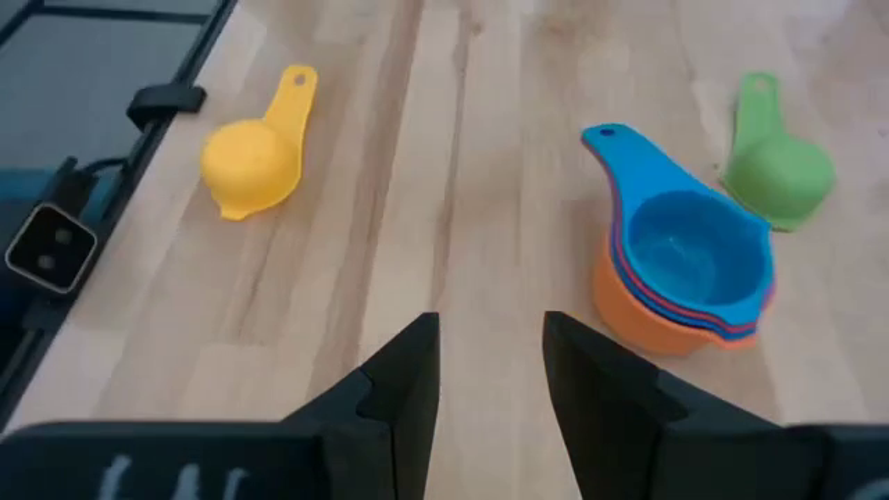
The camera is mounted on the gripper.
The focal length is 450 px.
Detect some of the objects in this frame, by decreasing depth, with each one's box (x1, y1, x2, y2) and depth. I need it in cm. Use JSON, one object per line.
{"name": "yellow measuring cup", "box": [201, 65, 318, 221], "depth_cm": 28.8}
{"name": "green measuring cup", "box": [722, 72, 835, 231], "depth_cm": 28.1}
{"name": "blue measuring cup", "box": [583, 124, 774, 339], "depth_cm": 26.4}
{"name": "orange measuring cup", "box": [593, 235, 756, 356], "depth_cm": 23.4}

